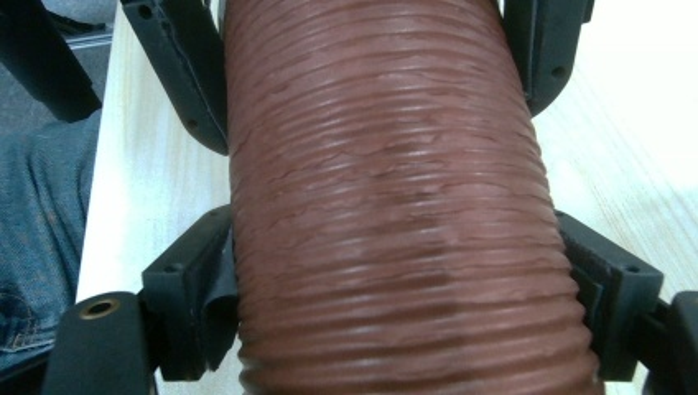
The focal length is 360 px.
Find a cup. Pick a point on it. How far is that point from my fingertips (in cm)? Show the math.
Where the fingertips would meet: at (376, 218), depth ≈ 11.2 cm
Cup: at (387, 116), depth ≈ 6.0 cm
Forward = object depth - fingertip depth = 6.0 - 11.2 = -5.2 cm
Right of the fingertips ≈ -0.2 cm
Down from the fingertips ≈ -2.0 cm
Total distance = √(forward² + right² + down²) = √((-5.2)² + (-0.2)² + (-2.0)²) = 5.6 cm
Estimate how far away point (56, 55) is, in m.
0.356
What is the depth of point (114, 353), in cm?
5.2
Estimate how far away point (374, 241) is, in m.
0.056
